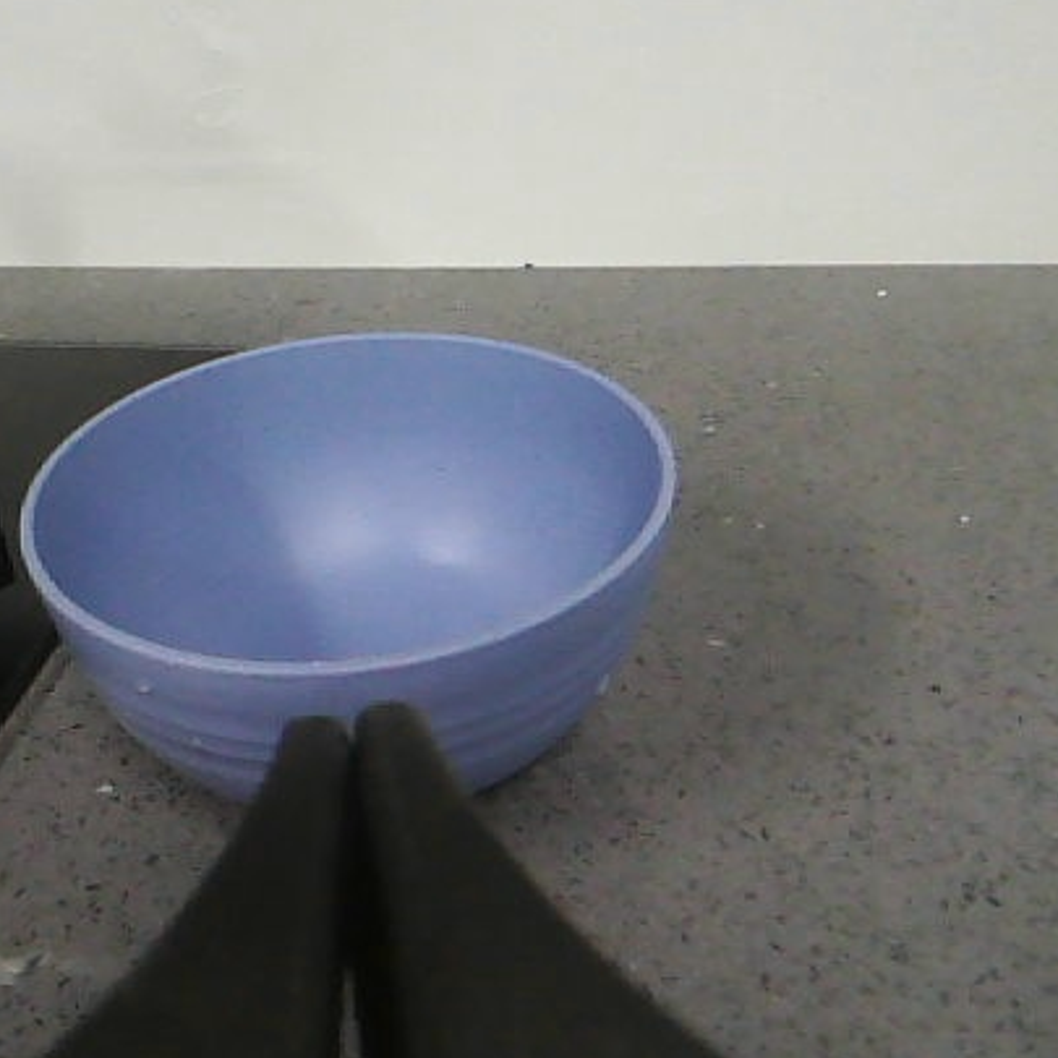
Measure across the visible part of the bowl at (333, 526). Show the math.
Real size ≈ 12.8 cm
Edges: (31, 578), (663, 550)
Size in the image = √((663 - 31)² + (578 - 550)²) = 633 px
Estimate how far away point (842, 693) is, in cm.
31.8
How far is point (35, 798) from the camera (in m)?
0.313
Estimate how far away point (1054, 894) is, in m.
0.261
